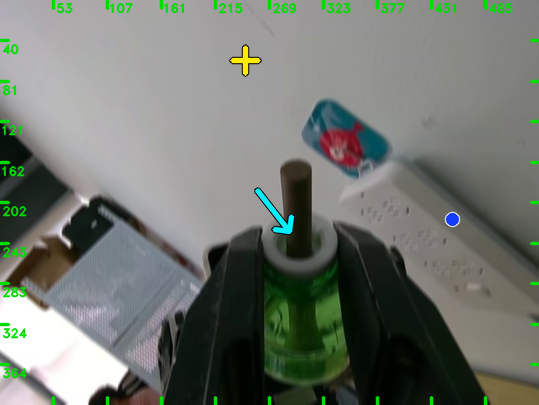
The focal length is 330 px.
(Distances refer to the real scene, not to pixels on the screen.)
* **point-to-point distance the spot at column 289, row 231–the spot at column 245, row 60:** 209 mm.
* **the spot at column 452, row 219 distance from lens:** 220 mm.
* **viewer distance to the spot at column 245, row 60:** 252 mm.
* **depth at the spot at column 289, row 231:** 81 mm.
